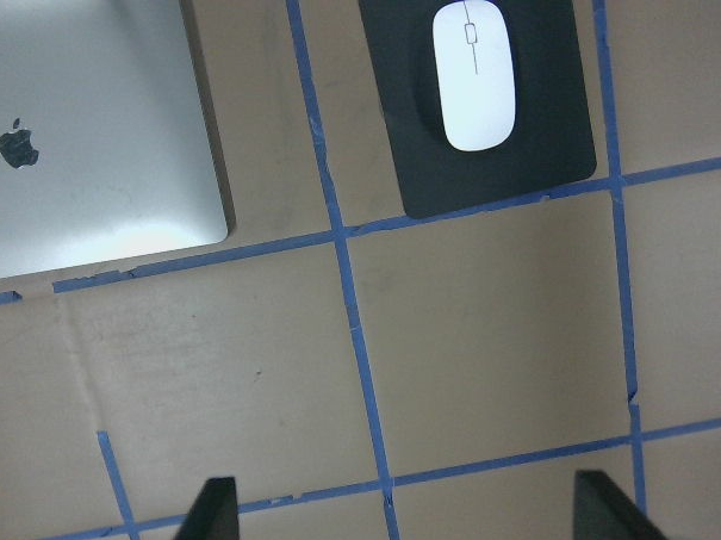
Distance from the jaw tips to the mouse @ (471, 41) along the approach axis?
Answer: ~0.285 metres
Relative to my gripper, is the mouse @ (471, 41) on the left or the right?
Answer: Right
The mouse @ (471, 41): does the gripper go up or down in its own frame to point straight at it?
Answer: Up
